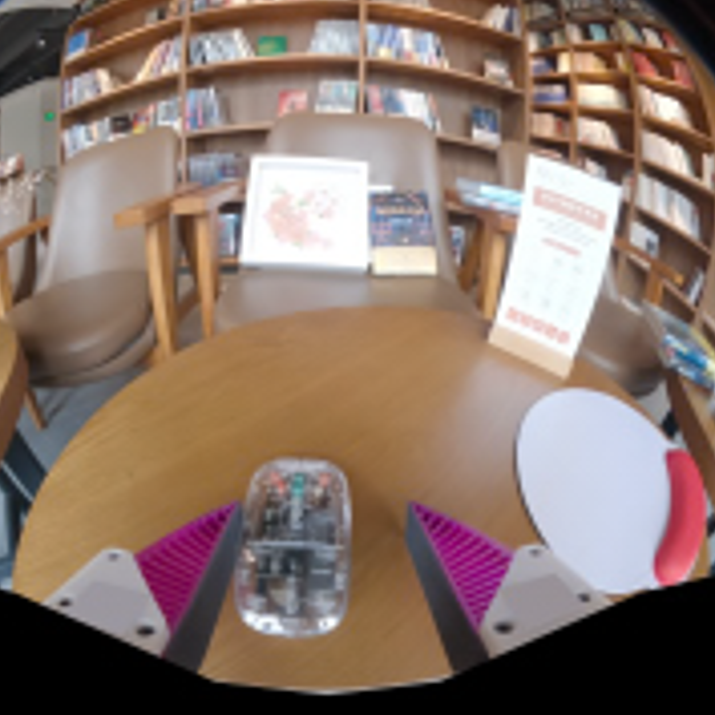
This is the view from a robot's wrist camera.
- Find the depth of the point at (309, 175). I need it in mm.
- 783 mm.
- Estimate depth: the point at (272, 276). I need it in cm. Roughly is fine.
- 75 cm or so.
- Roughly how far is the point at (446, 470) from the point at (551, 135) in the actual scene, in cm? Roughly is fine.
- Looks like 362 cm.
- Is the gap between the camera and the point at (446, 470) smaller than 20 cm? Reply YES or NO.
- NO.
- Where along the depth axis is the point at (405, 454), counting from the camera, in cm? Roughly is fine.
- Roughly 25 cm.
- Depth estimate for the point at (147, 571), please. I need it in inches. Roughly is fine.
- The depth is 3 in.
